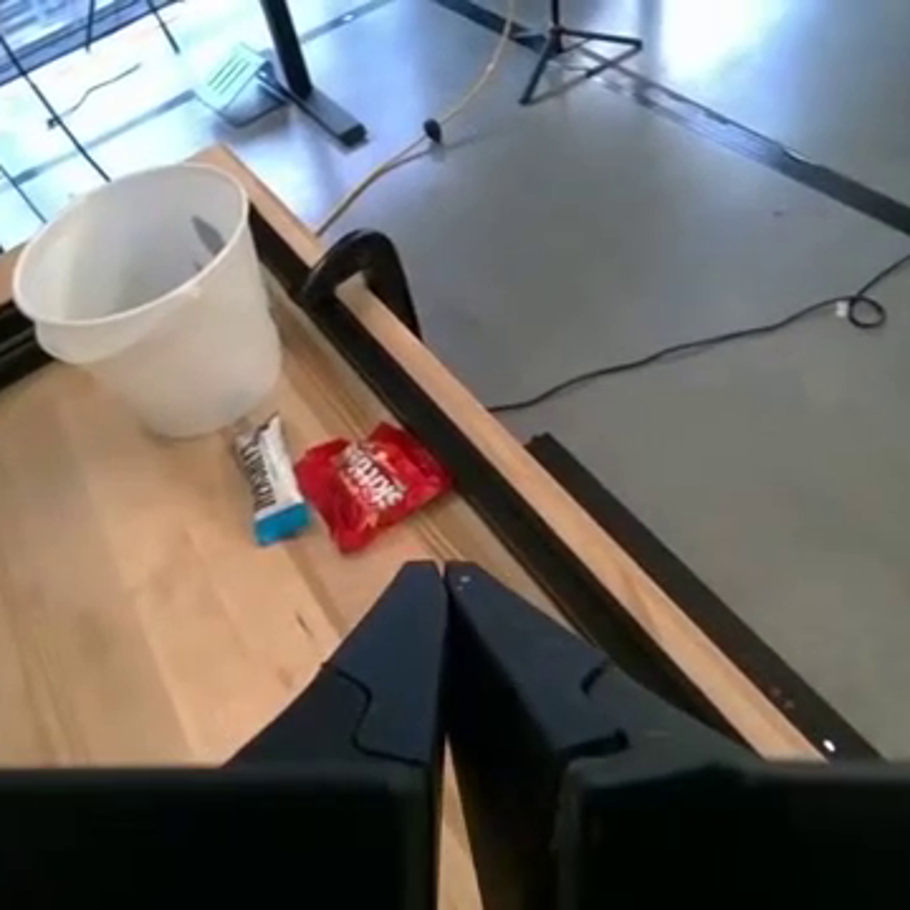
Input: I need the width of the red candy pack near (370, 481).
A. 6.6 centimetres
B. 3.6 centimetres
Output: A.
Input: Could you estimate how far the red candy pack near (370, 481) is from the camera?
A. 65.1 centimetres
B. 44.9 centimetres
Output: B.
